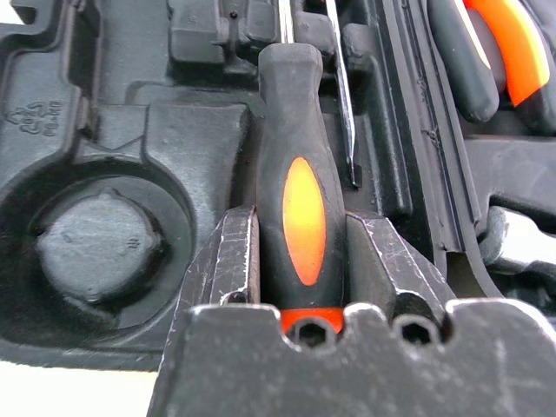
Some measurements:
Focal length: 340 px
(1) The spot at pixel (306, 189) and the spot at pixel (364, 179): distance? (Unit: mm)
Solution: 48
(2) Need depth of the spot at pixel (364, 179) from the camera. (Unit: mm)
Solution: 125
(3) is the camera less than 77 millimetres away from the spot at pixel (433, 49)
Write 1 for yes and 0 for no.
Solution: 0
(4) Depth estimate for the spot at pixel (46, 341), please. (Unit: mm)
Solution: 86
